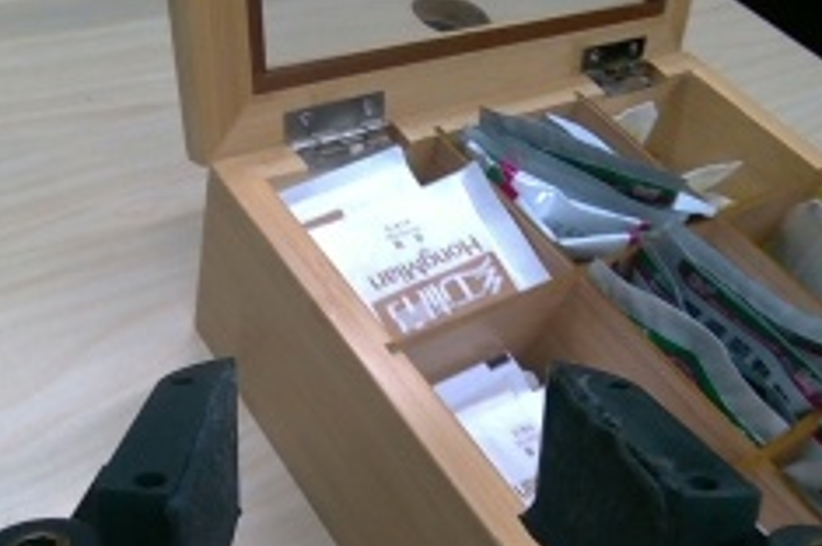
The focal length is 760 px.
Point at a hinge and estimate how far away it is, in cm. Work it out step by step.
Location: (337, 131)
Endpoints: (331, 102), (345, 159)
Size in pixels = sqrt((345 - 331)^2 + (159 - 102)^2) = 59 px
Physical size ≈ 1.9 cm
Depth = focal length * physical size / size in pixels = 760 * 1.9 / 59 = 24.5 cm
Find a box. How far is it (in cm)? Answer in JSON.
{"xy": [417, 509], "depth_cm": 18.9}
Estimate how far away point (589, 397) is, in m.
0.093
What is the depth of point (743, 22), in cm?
51.9
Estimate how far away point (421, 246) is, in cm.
22.7
